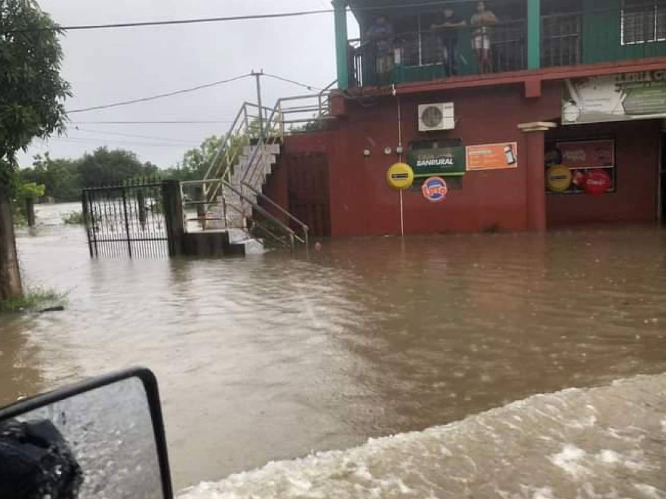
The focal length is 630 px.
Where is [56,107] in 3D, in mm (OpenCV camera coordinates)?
(-4211, -2158, 9531)

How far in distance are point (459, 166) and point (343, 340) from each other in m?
10.9

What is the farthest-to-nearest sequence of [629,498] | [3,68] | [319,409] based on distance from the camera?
1. [3,68]
2. [319,409]
3. [629,498]

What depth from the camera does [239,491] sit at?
3.65 metres

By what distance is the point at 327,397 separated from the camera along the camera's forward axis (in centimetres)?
511

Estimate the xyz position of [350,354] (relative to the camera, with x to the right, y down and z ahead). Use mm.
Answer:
(173, 1042, 6223)

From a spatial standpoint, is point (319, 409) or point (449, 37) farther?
point (449, 37)

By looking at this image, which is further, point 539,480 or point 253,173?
point 253,173

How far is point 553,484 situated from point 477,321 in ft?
12.3

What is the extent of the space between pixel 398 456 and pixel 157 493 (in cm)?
259

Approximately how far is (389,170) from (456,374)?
39.0ft

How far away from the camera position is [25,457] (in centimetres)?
137

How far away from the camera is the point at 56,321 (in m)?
8.34

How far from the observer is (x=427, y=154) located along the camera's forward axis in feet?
55.1

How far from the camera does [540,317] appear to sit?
7.34 metres

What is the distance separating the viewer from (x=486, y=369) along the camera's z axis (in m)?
5.63

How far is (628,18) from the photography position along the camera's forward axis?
1553cm

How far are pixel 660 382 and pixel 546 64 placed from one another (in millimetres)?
12853

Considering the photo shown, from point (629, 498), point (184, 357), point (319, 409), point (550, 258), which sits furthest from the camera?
point (550, 258)

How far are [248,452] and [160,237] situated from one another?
1417 cm

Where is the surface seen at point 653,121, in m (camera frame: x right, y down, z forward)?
(8.88, -3.56, 17.64)

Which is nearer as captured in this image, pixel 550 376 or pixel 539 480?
pixel 539 480

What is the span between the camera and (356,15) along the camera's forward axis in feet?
58.7
